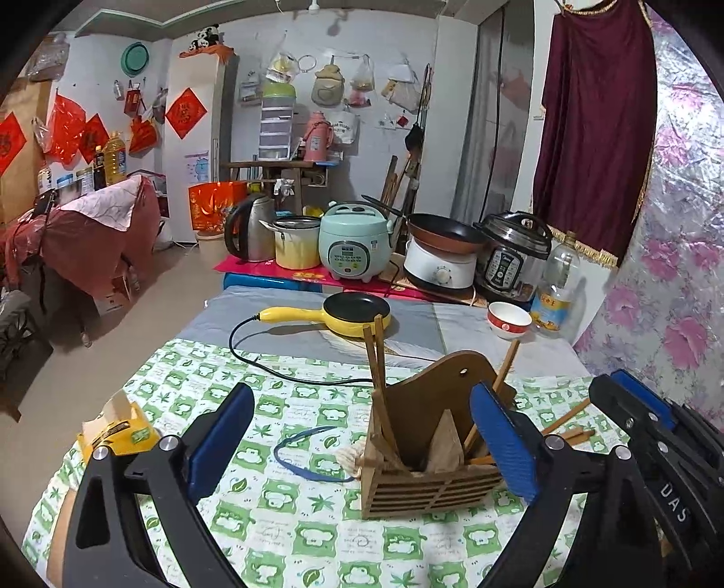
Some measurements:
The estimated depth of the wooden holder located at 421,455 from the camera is 27.0 centimeters.
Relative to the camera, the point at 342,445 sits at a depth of 33.9 centimeters.
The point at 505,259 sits 74.2 centimeters from the camera.
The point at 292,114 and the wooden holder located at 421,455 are 204.7 centimeters apart.
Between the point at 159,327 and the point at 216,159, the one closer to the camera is the point at 159,327.
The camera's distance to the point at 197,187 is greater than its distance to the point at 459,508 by 127.0 centimeters.
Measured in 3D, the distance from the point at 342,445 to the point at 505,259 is 68.5 centimeters.
